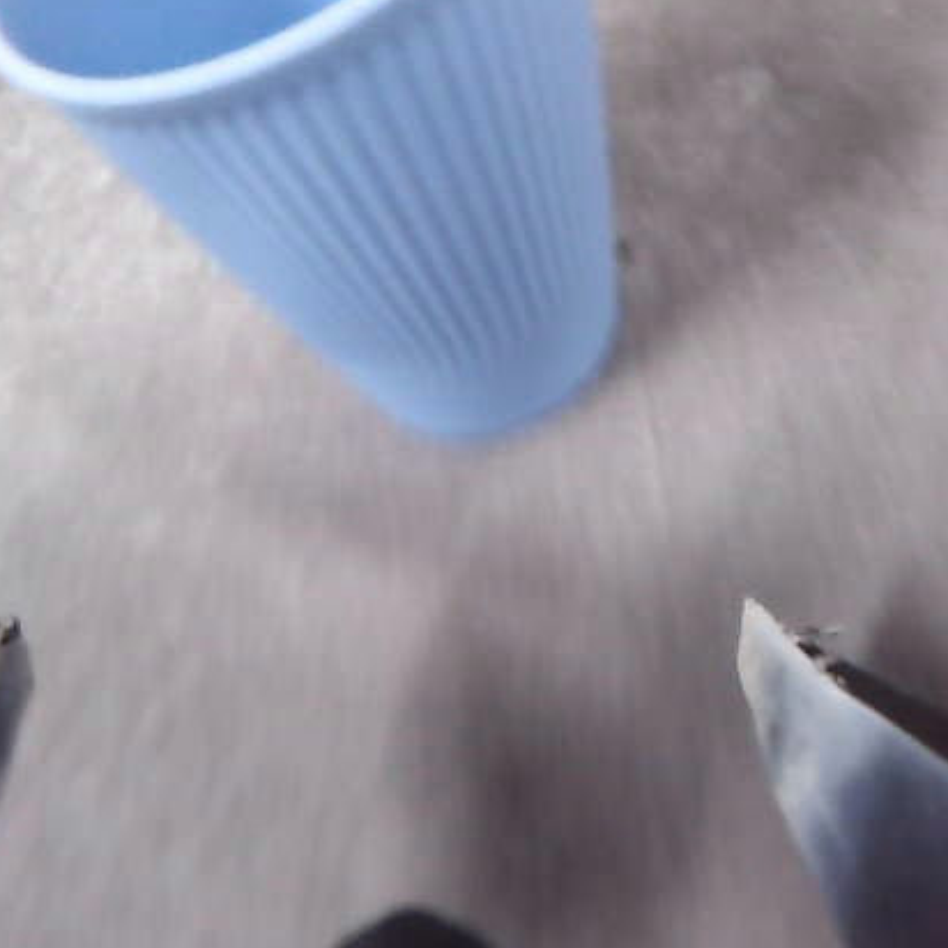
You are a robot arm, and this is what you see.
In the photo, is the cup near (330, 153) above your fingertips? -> Yes
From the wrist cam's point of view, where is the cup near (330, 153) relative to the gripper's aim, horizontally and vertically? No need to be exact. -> Left: 1 cm / up: 6 cm
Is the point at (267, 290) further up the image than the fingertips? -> Yes
